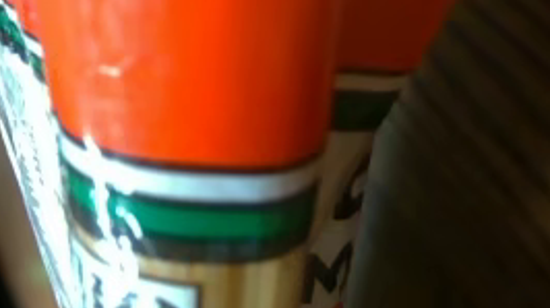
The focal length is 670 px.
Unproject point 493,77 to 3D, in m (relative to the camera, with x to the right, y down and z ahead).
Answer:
(0.036, -0.012, 0.118)

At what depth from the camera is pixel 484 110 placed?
12.0cm

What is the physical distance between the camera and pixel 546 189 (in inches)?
4.48

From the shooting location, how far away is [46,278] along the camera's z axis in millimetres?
353

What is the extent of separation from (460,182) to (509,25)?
0.029 metres

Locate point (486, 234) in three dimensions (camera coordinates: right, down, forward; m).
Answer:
(0.037, 0.014, 0.124)

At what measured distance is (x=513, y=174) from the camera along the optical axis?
0.387 ft

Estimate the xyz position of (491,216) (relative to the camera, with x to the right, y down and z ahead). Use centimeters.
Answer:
(3.7, 1.1, 12.2)

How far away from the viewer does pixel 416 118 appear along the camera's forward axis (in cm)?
13.2

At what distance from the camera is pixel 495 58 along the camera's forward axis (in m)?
0.117

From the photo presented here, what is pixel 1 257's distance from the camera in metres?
0.426

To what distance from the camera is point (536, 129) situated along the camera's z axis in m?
0.113

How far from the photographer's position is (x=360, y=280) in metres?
0.152
